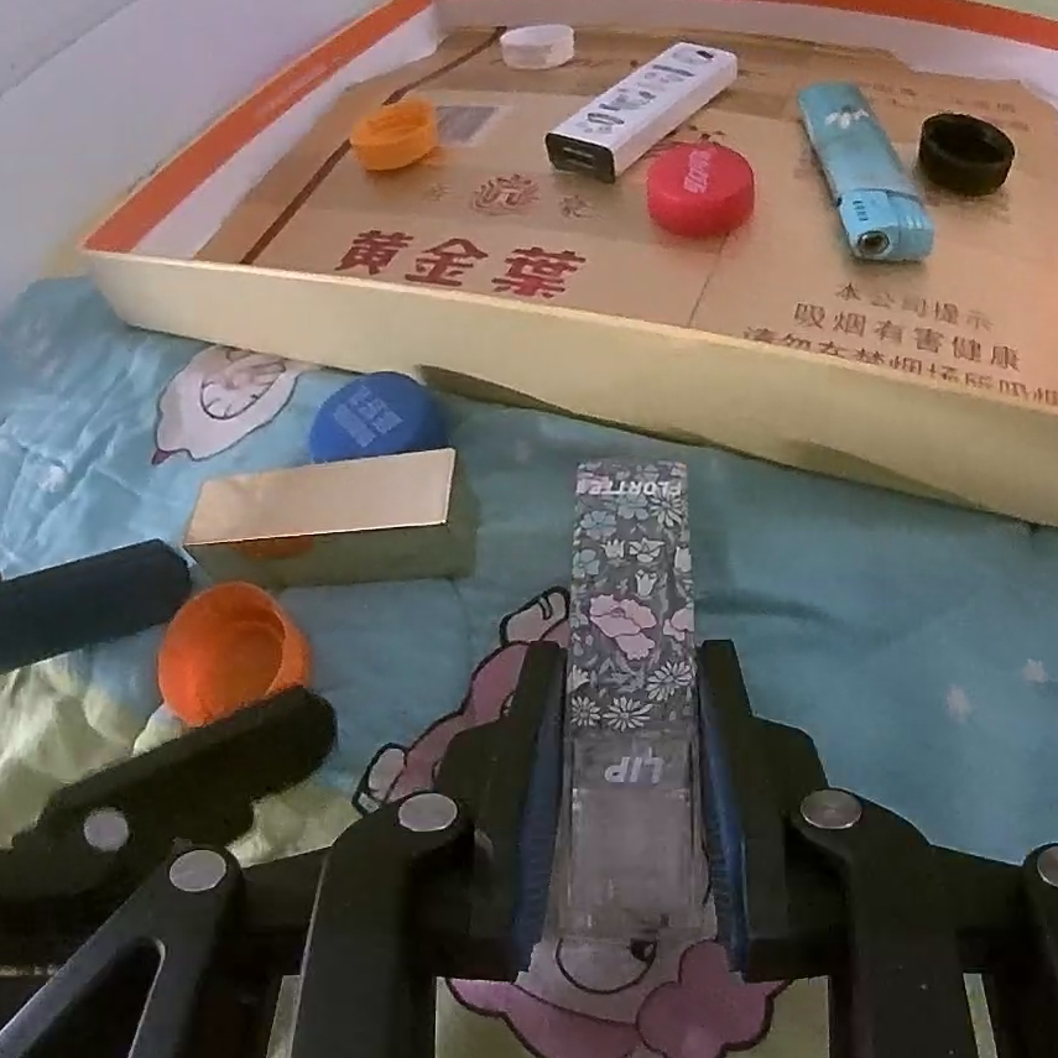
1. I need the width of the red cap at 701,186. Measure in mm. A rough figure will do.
roughly 29 mm
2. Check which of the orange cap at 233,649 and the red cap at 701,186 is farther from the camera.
the red cap
